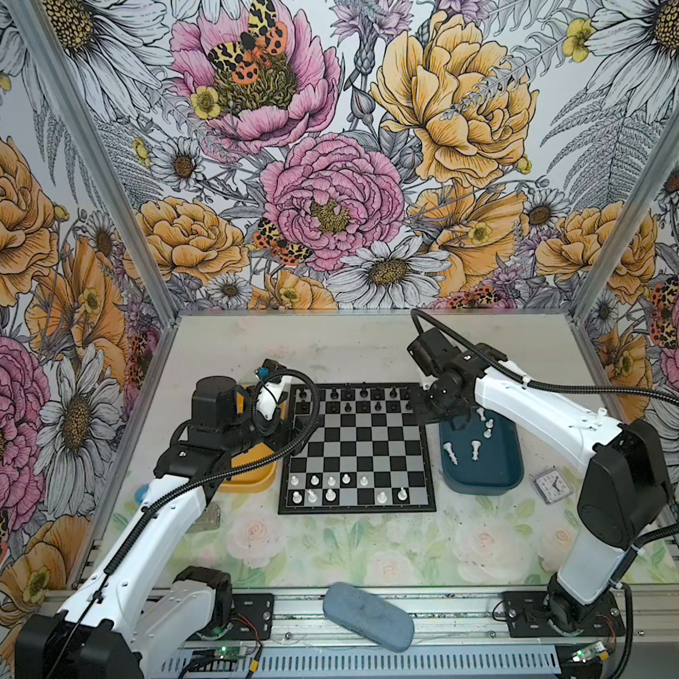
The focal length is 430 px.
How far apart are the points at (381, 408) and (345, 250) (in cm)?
41.9
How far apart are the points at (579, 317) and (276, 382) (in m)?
0.99
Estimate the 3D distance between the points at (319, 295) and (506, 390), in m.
0.77
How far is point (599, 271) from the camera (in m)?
1.14
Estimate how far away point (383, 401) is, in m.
1.03
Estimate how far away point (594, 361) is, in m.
1.19
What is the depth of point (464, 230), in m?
1.07
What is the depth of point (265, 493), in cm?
90.0
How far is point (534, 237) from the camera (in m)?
1.10
